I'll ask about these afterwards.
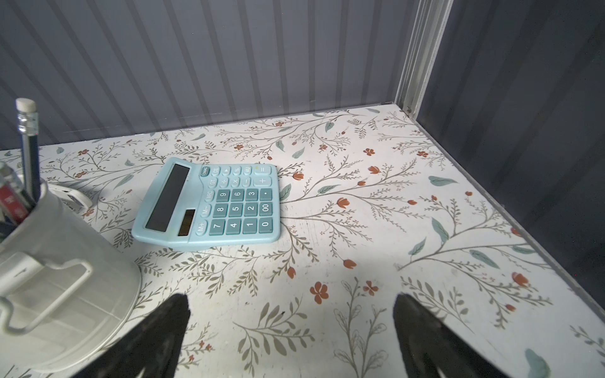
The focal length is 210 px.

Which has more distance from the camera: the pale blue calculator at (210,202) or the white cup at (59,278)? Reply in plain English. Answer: Of the white cup at (59,278) and the pale blue calculator at (210,202), the one farther from the camera is the pale blue calculator.
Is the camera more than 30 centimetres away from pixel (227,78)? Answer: yes
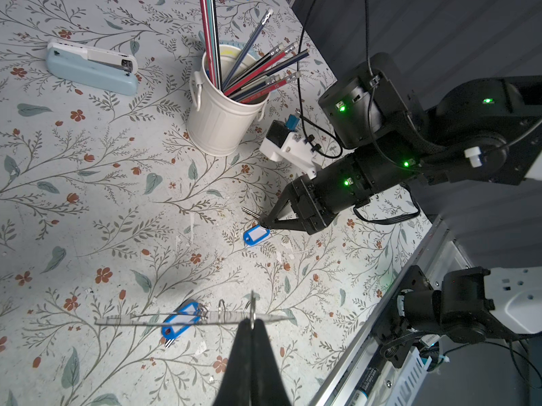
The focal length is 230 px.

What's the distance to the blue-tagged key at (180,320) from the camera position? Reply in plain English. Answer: The picture puts the blue-tagged key at (180,320) at a depth of 26.4 centimetres.
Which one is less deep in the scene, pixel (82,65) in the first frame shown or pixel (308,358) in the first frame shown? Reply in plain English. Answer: The nearer to the camera, of pixel (82,65) in the first frame shown and pixel (308,358) in the first frame shown, is pixel (308,358) in the first frame shown.
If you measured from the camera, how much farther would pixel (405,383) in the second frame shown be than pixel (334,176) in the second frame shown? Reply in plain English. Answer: The front-to-back separation from pixel (334,176) in the second frame shown back to pixel (405,383) in the second frame shown is 12.2 centimetres.
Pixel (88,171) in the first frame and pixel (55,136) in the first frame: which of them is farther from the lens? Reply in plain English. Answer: Depth comparison of pixel (88,171) in the first frame and pixel (55,136) in the first frame: the farther is pixel (55,136) in the first frame.
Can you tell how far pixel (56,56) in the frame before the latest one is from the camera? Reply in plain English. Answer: As far as I can tell, pixel (56,56) in the frame before the latest one is 36.6 centimetres from the camera.
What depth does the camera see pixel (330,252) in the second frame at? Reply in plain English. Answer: From where the picture was taken, pixel (330,252) in the second frame is about 42.0 centimetres away.
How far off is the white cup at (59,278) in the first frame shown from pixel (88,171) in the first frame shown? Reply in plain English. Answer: In the real scene, pixel (88,171) in the first frame shown and the white cup at (59,278) in the first frame shown are separated by 29.9 centimetres, point to point.
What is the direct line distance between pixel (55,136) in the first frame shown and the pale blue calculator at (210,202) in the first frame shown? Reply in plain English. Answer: Between pixel (55,136) in the first frame shown and the pale blue calculator at (210,202) in the first frame shown, the distance is 47.9 centimetres.
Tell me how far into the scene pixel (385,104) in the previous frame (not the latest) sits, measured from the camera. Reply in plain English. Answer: The z-distance from the camera to pixel (385,104) in the previous frame (not the latest) is 46.5 centimetres.
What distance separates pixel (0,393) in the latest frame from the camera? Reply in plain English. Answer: Pixel (0,393) in the latest frame lies at roughly 17.6 centimetres from the camera.
